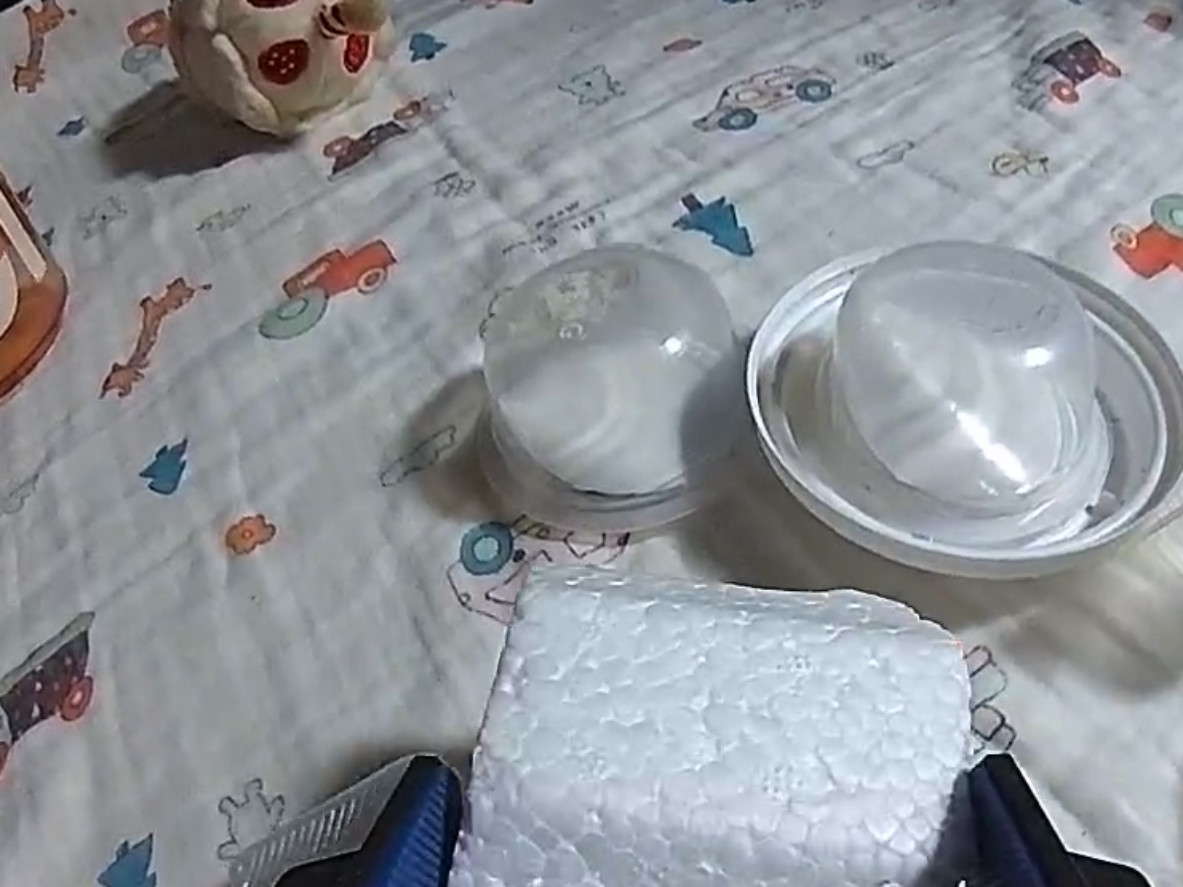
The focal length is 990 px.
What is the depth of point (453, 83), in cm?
33.9
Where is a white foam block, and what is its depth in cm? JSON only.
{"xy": [720, 782], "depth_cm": 10.9}
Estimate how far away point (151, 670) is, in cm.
19.6
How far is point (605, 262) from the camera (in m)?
0.21
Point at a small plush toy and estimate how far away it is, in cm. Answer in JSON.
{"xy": [275, 24], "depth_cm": 28.7}
